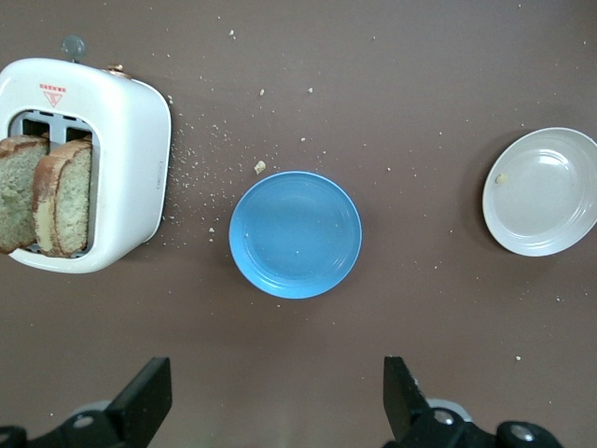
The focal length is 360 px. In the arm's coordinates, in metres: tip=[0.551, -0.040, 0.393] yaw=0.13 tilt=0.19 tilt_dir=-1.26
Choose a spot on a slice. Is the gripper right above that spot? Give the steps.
Slice: pixel (21, 151)
Going straight down, the gripper lands at: (284, 197)
Error right in the image ≈ -0.245 m
Error up in the image ≈ 0.087 m
Image right, in the arm's axes = (cos(yaw), sin(yaw)) = (cos(0.13), sin(0.13)) = (0.992, 0.130)
Image up, in the arm's axes = (-sin(yaw), cos(yaw)) = (-0.130, 0.992)
Move = error right * image right + error up * image up = -0.245 * (0.992, 0.130) + 0.087 * (-0.130, 0.992) = (-0.254, 0.054) m
New position = tip + move = (0.551, -0.040) + (-0.254, 0.054) = (0.297, 0.014) m
Distance to move = sqrt((-0.254)^2 + 0.054^2) = 0.260 m
Lined up (within 0.02 m)? 0.260 >= 0.02, so no
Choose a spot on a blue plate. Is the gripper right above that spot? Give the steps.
Blue plate: pixel (295, 237)
Going straight down, the gripper lands at: (284, 197)
Error right in the image ≈ 0.014 m
Error up in the image ≈ -0.063 m
Image right, in the arm's axes = (cos(yaw), sin(yaw)) = (cos(0.13), sin(0.13)) = (0.992, 0.130)
Image up, in the arm's axes = (-sin(yaw), cos(yaw)) = (-0.130, 0.992)
Move = error right * image right + error up * image up = 0.014 * (0.992, 0.130) + (-0.063) * (-0.130, 0.992) = (0.022, -0.061) m
New position = tip + move = (0.551, -0.040) + (0.022, -0.061) = (0.573, -0.101) m
Distance to move = sqrt(0.022^2 + (-0.061)^2) = 0.065 m
Lined up (within 0.02 m)? 0.065 >= 0.02, so no
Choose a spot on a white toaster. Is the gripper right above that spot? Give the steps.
White toaster: pixel (69, 100)
Going straight down, the gripper lands at: (284, 197)
Error right in the image ≈ -0.207 m
Error up in the image ≈ 0.134 m
Image right, in the arm's axes = (cos(yaw), sin(yaw)) = (cos(0.13), sin(0.13)) = (0.992, 0.130)
Image up, in the arm's axes = (-sin(yaw), cos(yaw)) = (-0.130, 0.992)
Move = error right * image right + error up * image up = -0.207 * (0.992, 0.130) + 0.134 * (-0.130, 0.992) = (-0.223, 0.106) m
New position = tip + move = (0.551, -0.040) + (-0.223, 0.106) = (0.328, 0.066) m
Distance to move = sqrt((-0.223)^2 + 0.106^2) = 0.247 m
Lined up (within 0.02 m)? 0.247 >= 0.02, so no
